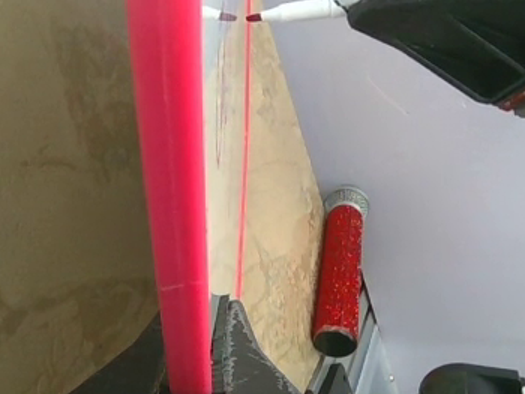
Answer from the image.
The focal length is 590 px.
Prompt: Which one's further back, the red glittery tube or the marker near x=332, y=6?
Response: The red glittery tube, by depth.

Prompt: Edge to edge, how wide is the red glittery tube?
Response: It's about 3.9 centimetres across.

